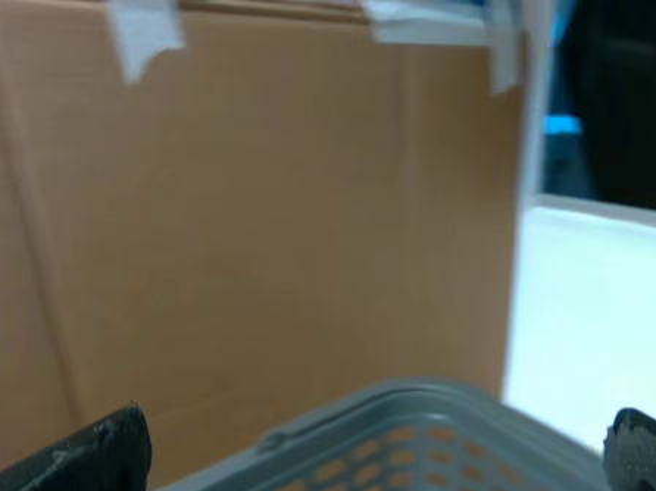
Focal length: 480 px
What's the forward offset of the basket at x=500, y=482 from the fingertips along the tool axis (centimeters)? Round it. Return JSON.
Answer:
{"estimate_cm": 21}
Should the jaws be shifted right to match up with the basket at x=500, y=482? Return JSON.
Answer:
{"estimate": true}
